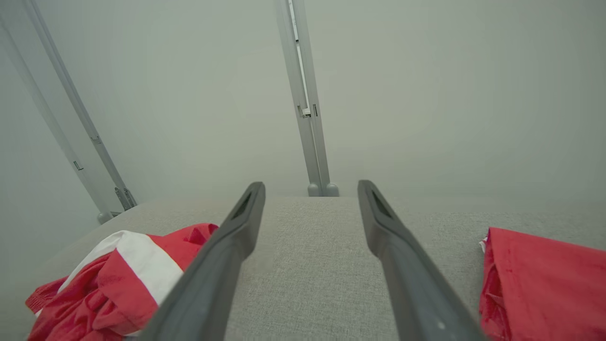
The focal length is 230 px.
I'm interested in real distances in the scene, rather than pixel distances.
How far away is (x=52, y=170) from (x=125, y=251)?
799 millimetres

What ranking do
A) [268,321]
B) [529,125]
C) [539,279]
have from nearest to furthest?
[539,279]
[268,321]
[529,125]

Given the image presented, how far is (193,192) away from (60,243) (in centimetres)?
46.5

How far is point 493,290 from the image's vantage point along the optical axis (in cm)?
20.8

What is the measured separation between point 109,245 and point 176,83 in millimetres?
669

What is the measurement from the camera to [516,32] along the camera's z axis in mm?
462

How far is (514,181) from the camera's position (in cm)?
57.9

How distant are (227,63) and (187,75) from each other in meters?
0.170

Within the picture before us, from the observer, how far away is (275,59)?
660 millimetres

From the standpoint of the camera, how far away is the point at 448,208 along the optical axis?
1.211ft

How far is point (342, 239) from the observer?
33.4 cm

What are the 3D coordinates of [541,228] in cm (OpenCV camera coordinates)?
(30.7, 7.3, 29.1)

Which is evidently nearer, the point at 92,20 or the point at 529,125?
the point at 529,125

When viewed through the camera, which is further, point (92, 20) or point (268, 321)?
point (92, 20)

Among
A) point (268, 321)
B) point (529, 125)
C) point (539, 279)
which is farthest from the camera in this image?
point (529, 125)

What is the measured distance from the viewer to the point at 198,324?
0.056m

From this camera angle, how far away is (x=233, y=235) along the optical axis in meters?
0.082

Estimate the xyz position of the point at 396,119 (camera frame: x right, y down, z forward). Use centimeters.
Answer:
(24.6, -13.7, 61.7)

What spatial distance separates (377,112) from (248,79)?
0.394m

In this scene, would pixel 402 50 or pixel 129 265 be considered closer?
pixel 129 265

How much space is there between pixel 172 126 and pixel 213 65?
319 millimetres

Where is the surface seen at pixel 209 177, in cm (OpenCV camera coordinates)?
(-37.8, 2.8, 94.3)

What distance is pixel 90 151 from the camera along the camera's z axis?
1047 millimetres
